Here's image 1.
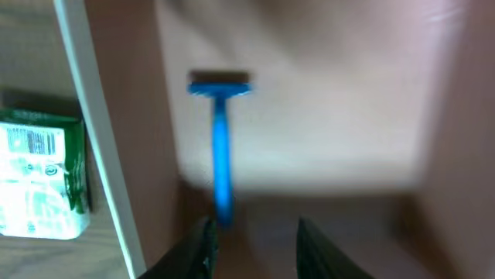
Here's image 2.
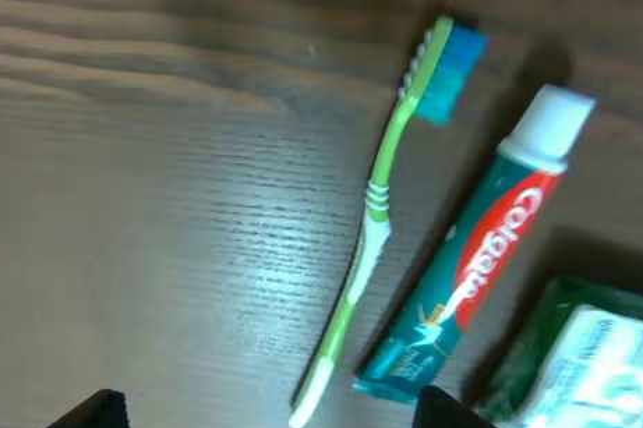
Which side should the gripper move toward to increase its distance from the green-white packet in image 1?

right

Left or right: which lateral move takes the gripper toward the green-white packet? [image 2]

right

